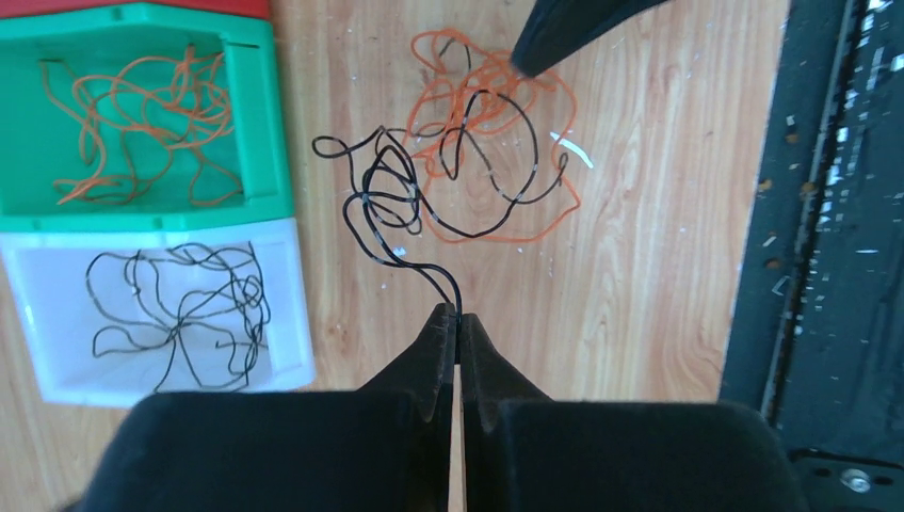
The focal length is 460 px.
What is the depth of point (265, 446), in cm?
3.2
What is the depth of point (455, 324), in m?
0.13
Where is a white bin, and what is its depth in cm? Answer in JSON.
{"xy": [164, 308], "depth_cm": 36.6}
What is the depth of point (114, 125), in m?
0.31
